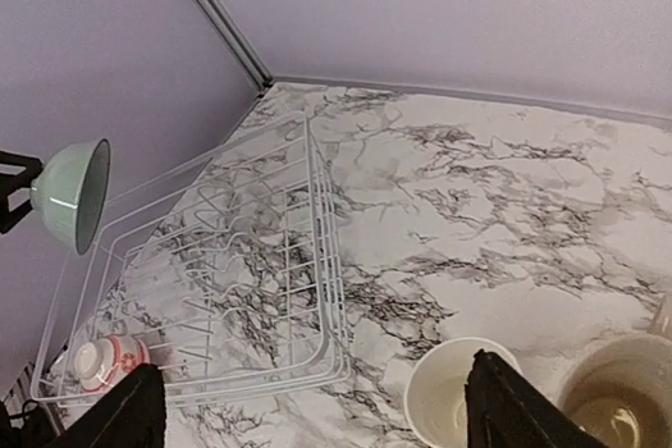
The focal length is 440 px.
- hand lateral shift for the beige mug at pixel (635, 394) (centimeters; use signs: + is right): 22.3
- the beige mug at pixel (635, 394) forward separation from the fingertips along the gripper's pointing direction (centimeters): 6.2
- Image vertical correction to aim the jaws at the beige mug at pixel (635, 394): down
